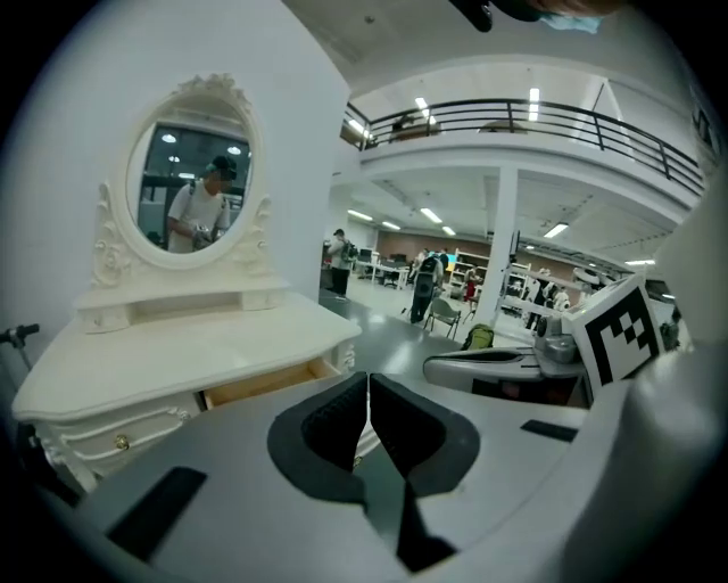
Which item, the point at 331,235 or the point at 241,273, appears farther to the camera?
the point at 331,235

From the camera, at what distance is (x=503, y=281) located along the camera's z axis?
67.49 inches

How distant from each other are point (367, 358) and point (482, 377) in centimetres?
171.4

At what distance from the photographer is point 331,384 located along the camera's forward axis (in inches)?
3.39

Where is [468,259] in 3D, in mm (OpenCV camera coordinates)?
(2870, -869, 4413)

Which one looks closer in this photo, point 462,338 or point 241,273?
point 241,273

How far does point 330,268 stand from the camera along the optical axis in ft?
12.719

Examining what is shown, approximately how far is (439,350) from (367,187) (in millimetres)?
3486

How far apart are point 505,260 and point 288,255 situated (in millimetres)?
2175

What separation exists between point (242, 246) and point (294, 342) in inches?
16.68

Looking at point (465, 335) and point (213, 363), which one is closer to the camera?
point (213, 363)

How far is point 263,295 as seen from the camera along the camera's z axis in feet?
1.820

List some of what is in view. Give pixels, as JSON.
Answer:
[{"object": "hall", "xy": [432, 285]}, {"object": "table", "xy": [182, 353]}]

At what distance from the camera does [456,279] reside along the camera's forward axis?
4547mm

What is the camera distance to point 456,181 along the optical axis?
95.66 inches

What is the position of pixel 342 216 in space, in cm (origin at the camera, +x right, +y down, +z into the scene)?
(-61.0, -188.3, 421.3)

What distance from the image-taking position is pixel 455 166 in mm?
1820

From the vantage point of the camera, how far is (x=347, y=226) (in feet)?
14.534
